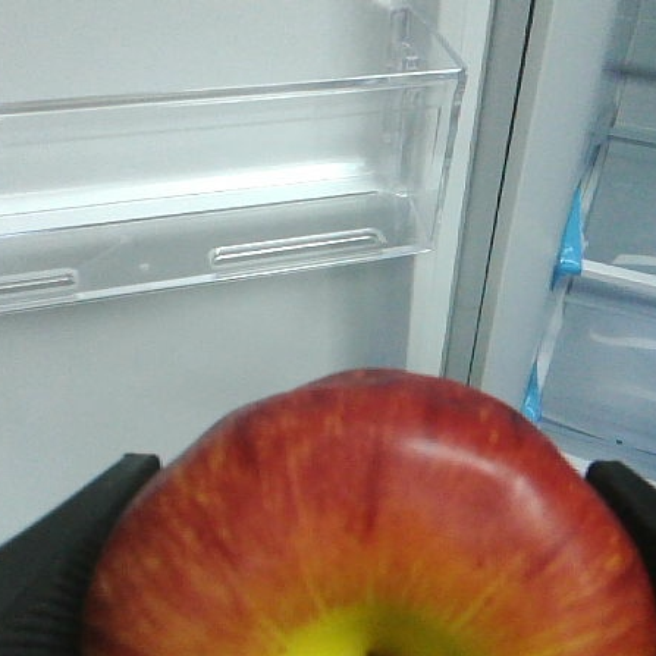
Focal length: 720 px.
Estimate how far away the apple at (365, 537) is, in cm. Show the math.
Physical size ≈ 6.6 cm
Edges: (110, 537), (628, 537)
Size in pixels = 628 - 110 = 518 px
Distance = focal length * physical size / size in pixels = 720 * 6.6 / 518 = 9.2 cm
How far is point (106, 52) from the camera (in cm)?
32.2
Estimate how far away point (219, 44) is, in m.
0.334
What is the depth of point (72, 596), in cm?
8.5
